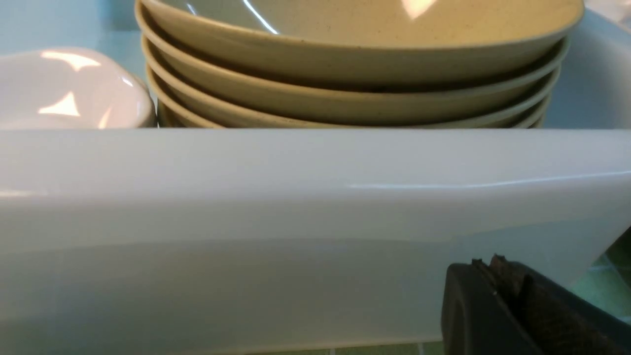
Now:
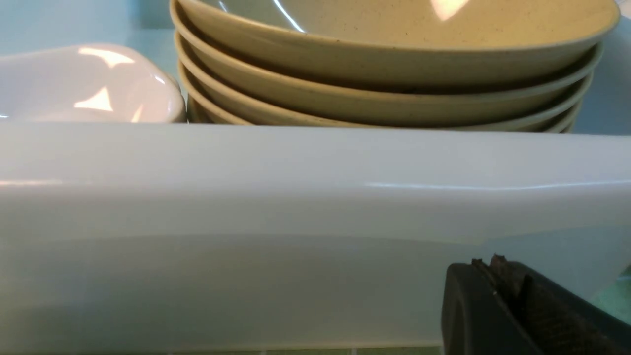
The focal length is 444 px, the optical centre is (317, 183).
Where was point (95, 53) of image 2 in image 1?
[60, 56]
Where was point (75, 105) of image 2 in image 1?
[39, 111]
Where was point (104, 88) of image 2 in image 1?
[70, 93]
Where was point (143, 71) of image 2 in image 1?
[110, 74]
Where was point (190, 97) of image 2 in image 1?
[159, 100]
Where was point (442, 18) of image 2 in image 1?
[413, 16]
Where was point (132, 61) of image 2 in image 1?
[98, 64]
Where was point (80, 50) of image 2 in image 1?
[43, 54]
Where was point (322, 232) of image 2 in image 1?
[291, 235]
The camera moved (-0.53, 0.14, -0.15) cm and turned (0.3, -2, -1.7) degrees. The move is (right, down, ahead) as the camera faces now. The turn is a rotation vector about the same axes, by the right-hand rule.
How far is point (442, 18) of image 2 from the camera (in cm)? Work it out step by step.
Match in image 1: (413, 16)
Lens distortion: small
Corrected for the turn = (413, 16) rotated by (-0.3, 2, 1.7) degrees = (434, 20)
Parallax in x = 434 − 442 = -8 px, too small to triangulate
Depth ≈ 31.5 cm
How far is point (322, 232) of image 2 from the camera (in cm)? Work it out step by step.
Match in image 1: (291, 235)
Lens distortion: small
Corrected for the turn = (291, 235) rotated by (-0.3, 2, 1.7) degrees = (305, 237)
Parallax in x = 305 − 322 = -17 px
Pixels from centre = 305 − 317 = -12 px
Depth = (focal length × move right − pixels from centre × move ahead) ÷ parallax = (444 × (-0.53) − (-12) × (-0.15)) ÷ (-17) = (-235.32 − 1.8) ÷ (-17) = -237.12 ÷ (-17) = 13.9 cm
